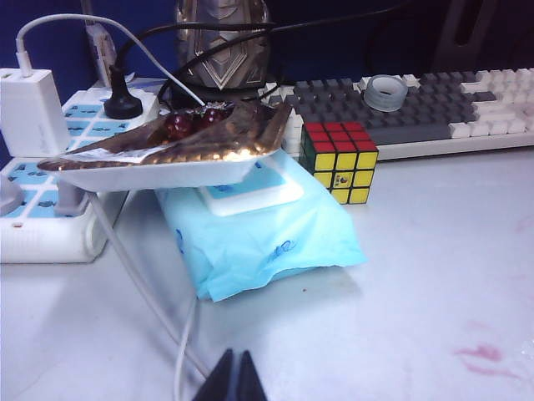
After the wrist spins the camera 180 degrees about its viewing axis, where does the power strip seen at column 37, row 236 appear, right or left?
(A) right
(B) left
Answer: (A)
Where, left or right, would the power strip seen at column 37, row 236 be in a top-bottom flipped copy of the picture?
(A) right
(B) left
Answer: (B)
